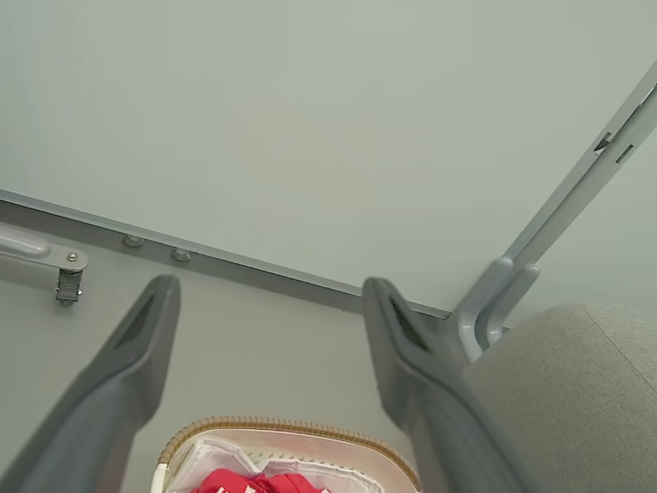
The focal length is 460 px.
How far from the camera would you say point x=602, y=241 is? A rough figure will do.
92cm
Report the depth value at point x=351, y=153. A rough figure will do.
73cm
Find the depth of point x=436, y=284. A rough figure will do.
92cm
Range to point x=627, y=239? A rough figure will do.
93cm
